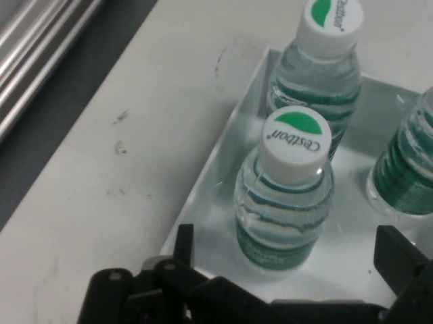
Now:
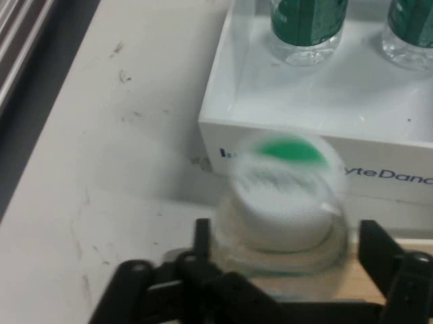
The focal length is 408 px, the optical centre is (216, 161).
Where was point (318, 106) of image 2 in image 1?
hidden
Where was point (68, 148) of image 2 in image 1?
[51, 210]
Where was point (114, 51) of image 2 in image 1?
[118, 119]
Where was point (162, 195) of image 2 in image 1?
hidden
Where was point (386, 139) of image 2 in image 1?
out of view
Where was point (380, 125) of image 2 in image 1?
[342, 268]
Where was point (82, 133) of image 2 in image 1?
[67, 198]
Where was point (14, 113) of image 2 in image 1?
[21, 130]
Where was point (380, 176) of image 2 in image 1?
out of view
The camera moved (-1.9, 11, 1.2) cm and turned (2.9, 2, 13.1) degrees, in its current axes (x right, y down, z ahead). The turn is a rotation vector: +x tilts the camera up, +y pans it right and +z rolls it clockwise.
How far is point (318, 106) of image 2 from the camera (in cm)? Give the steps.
In image 1: hidden, so can't triangulate
Estimated depth: about 34.1 cm
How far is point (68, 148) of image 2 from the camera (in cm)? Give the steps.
In image 1: (51, 210)
Lens distortion: small
Corrected for the turn = (51, 210) rotated by (-2.9, -2, -13.1) degrees = (51, 271)
Shift in y = 271 - 148 = 123 px
Pixels from centre = 271 - 161 = 110 px
Depth = (focal length * move down - pixels from centre * move ahead) / shift = (408 * 11 - 110 * 1.2) / 123 = (4488 - 132) / 123 = 4356 / 123 = 35.4 cm
